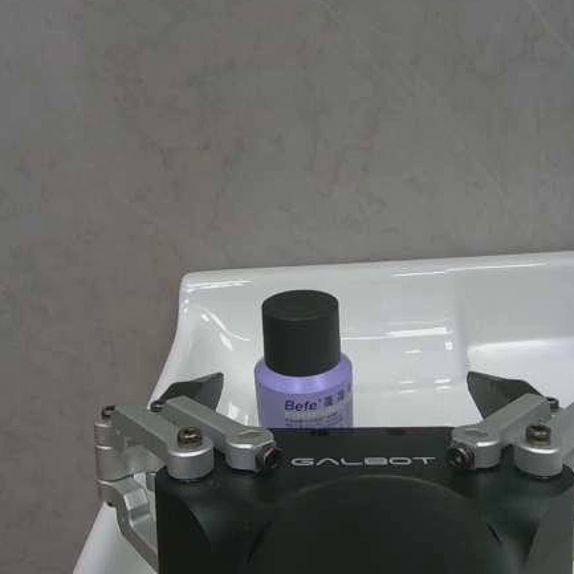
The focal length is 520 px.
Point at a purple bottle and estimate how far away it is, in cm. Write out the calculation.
Pixel: (304, 374)
Edges: (263, 359), (347, 359)
Apparent span = 347 - 263 = 84 px
Physical span ≈ 3.8 cm
Distance from the camera = focal length × physical span / apparent span = 520 × 3.8 / 84 = 23.5 cm
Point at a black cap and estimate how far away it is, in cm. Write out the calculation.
Pixel: (300, 318)
Edges: (298, 290), (303, 375)
Apparent span = √((303 - 298)² + (375 - 290)²) = 85 px
Physical span ≈ 3.8 cm
Distance from the camera = focal length × physical span / apparent span = 520 × 3.8 / 85 = 23.2 cm
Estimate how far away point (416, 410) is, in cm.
35.7
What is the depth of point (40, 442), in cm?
47.2
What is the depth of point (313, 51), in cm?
37.5
